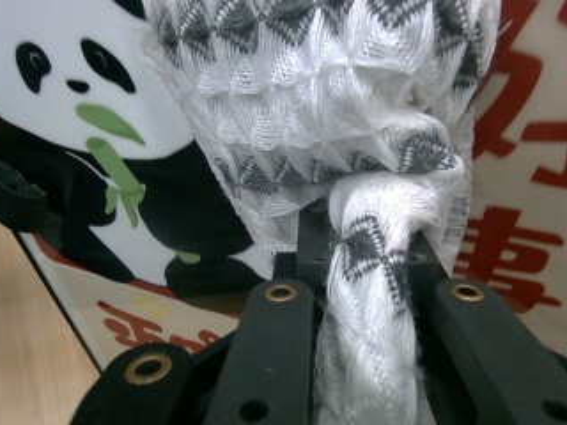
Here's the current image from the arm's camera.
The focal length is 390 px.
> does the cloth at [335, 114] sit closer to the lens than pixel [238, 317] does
yes
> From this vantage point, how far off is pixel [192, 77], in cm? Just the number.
7.9
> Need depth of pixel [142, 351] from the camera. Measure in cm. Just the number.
6.3
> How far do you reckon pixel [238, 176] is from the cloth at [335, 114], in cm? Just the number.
2.9
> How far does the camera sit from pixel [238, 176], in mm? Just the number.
90
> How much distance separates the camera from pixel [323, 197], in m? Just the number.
0.089
